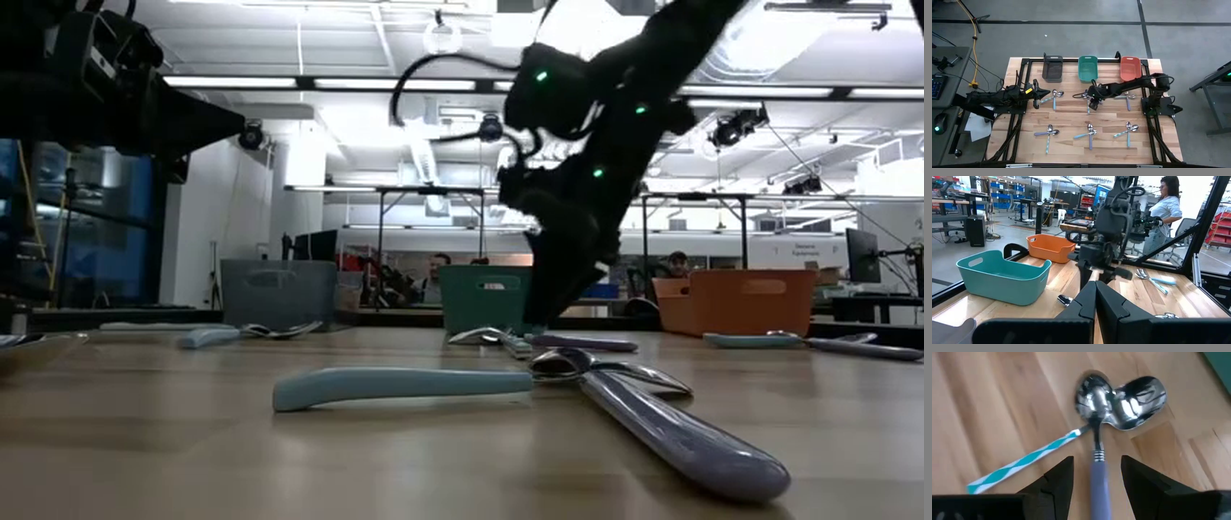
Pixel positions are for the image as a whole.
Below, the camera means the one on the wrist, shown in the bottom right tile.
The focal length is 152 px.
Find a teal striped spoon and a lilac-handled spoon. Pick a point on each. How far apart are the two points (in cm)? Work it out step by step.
Teal striped spoon: pixel (1026, 460), depth ≈ 12.2 cm
Lilac-handled spoon: pixel (1096, 460), depth ≈ 12.5 cm
Offset in the image plane ≈ 5.7 cm
Depth offset = 12.5 - 12.2 = 0.3 cm
Straight-line distance = √(offset in the image plane² + depth offset²) = √(5.7² + 0.3²) = 5.7 cm
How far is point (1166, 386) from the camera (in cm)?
13.3
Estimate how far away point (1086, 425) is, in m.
0.128
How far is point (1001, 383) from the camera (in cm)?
13.8
